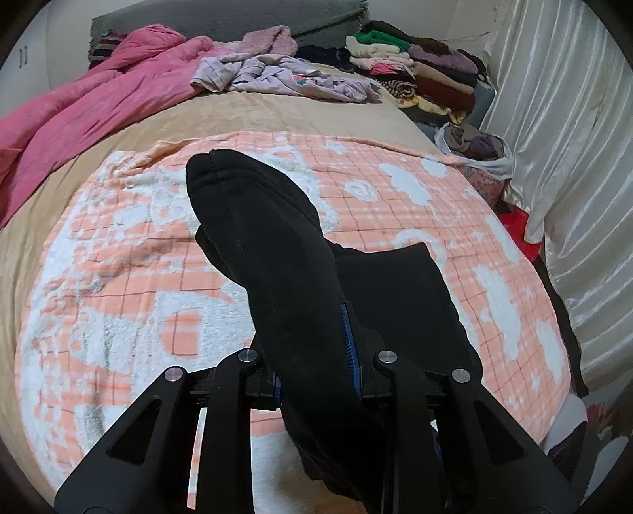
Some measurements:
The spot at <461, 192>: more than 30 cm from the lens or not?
yes
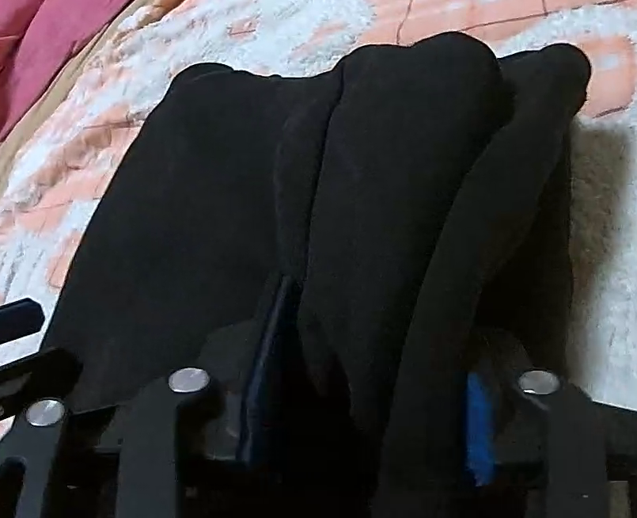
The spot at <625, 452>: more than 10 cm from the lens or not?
no
